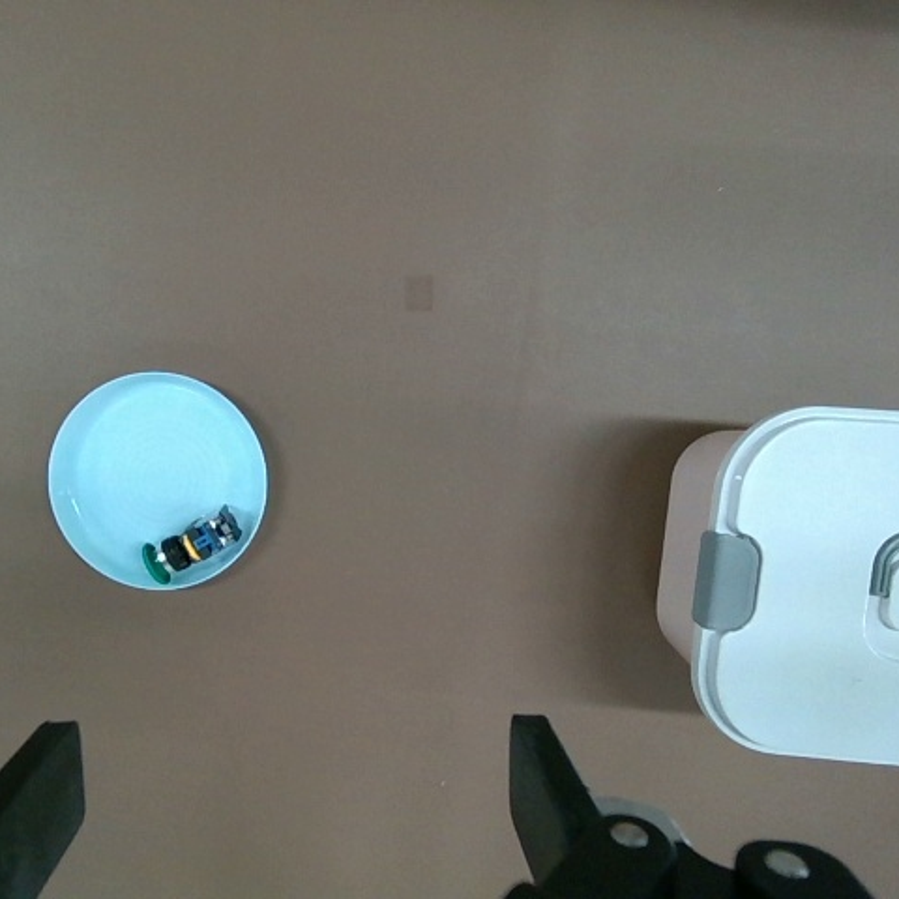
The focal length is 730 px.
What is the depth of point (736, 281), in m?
0.60
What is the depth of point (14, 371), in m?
0.62
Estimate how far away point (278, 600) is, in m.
0.64
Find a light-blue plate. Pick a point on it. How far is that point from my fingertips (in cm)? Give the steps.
Where the fingertips would meet: at (301, 732), depth ≈ 16.4 cm
Light-blue plate: at (156, 450), depth ≈ 61.8 cm
Forward = object depth − fingertip depth = 61.8 − 16.4 = 45.4 cm
Right of the fingertips ≈ -15.2 cm
Down from the fingertips ≈ -6.8 cm
Total distance = √(forward² + right² + down²) = √(45.4² + (-15.2)² + (-6.8)²) = 48.4 cm
